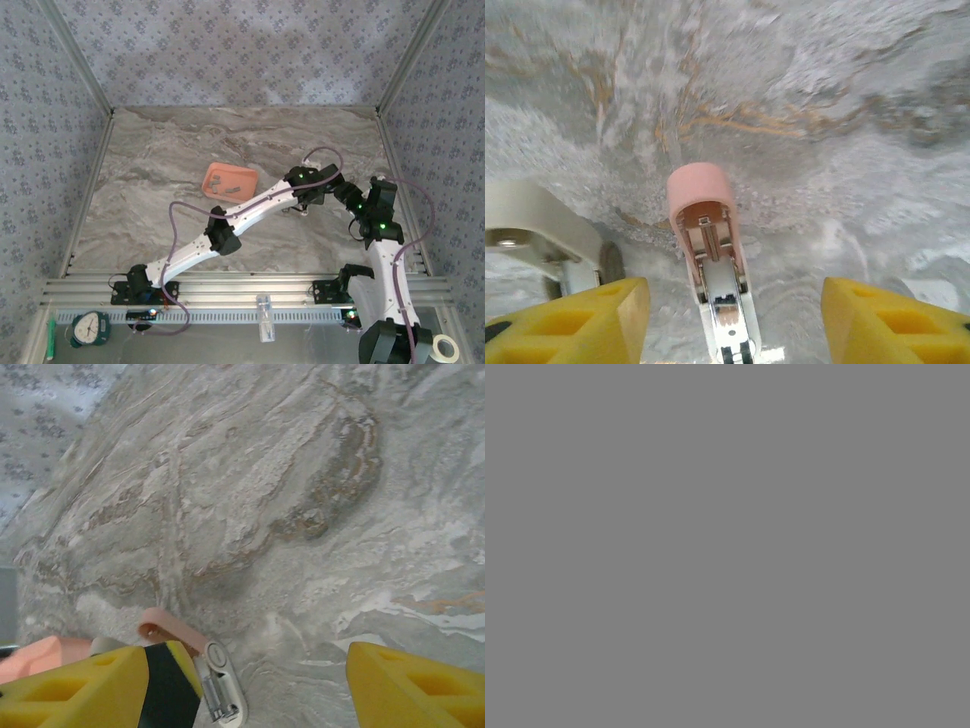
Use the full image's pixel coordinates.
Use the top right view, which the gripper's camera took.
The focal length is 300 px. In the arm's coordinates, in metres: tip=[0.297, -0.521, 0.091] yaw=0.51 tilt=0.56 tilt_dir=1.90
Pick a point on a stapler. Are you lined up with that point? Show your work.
Stapler: pixel (711, 250)
Going straight down, the gripper lands at: (724, 268)
Error right in the image ≈ -0.006 m
Error up in the image ≈ 0.009 m
Image right, in the arm's axes = (cos(yaw), sin(yaw)) = (cos(0.51), sin(0.51)) = (0.873, 0.488)
Image up, in the arm's axes = (-sin(yaw), cos(yaw)) = (-0.488, 0.873)
Move = error right · image right + error up · image up = -0.006 · (0.873, 0.488) + 0.009 · (-0.488, 0.873) = (-0.010, 0.005) m
New position = tip + move = (0.297, -0.521) + (-0.010, 0.005) = (0.287, -0.516) m
Distance to move = √((-0.010)² + 0.005²) = 0.011 m
Lined up (within 0.02 m)? 0.011 < 0.02, so yes
